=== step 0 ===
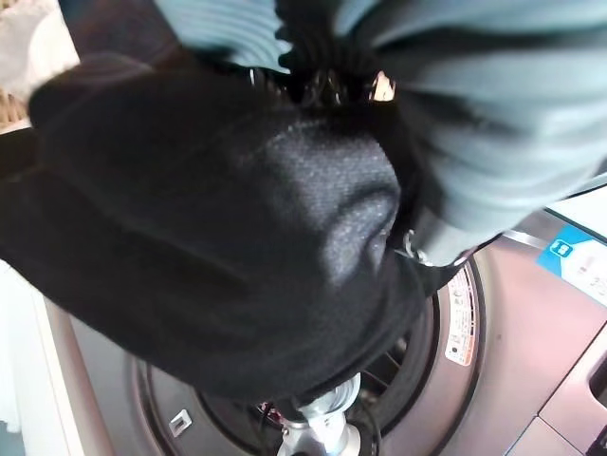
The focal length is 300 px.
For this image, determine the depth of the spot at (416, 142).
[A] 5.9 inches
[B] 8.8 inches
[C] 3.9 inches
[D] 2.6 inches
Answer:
D
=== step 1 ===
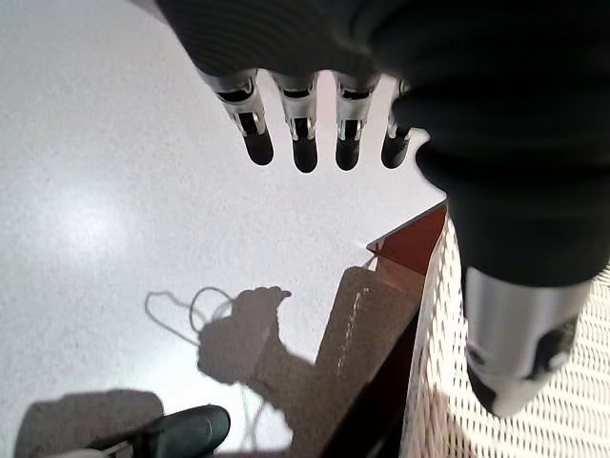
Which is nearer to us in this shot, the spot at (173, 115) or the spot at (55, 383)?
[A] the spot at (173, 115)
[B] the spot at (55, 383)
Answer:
B
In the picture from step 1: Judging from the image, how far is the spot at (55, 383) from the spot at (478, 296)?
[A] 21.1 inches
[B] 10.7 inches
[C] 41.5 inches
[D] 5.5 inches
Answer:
A
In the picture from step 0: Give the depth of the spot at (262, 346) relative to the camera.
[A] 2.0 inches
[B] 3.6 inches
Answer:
B
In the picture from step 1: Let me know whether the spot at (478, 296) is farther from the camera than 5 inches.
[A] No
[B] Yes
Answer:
A
